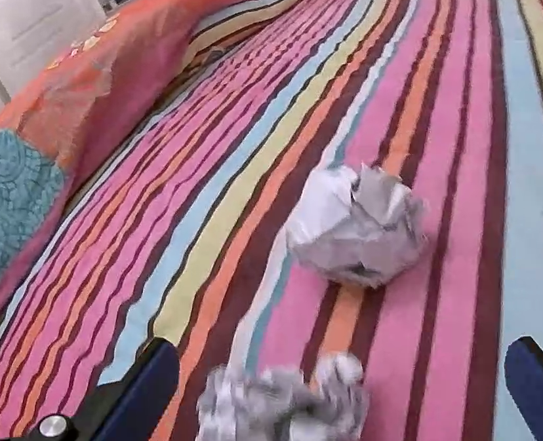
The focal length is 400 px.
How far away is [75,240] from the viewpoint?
46.0cm

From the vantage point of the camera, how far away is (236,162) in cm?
40.3

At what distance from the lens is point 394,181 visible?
20.5 cm

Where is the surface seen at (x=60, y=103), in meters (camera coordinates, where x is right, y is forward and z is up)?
(-0.346, 0.563, 0.184)

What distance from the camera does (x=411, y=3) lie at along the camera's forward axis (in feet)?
1.976

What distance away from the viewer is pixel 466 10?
1.620ft

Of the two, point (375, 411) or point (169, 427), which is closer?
point (375, 411)

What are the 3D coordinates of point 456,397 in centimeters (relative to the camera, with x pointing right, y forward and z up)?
(8.3, 15.9, -8.3)

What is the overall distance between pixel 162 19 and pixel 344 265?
632 mm

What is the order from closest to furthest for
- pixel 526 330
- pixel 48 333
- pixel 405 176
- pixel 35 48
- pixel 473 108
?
pixel 526 330 → pixel 405 176 → pixel 473 108 → pixel 48 333 → pixel 35 48

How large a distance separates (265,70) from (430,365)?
51.5 centimetres

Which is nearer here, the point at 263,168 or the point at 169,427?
the point at 169,427

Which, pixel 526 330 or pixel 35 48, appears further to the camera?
pixel 35 48

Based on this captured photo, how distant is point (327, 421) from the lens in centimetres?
14.6

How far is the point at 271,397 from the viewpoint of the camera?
149mm

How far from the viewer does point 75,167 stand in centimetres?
54.7

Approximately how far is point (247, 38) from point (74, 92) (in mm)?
404

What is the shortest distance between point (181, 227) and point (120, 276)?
7.6 cm

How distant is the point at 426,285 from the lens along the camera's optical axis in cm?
21.1

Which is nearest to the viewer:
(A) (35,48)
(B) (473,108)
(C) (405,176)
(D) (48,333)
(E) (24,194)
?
(C) (405,176)

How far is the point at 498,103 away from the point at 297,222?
0.219 m

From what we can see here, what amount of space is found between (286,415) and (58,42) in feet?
7.902

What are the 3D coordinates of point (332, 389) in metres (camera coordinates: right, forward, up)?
(0.023, 0.153, -0.070)
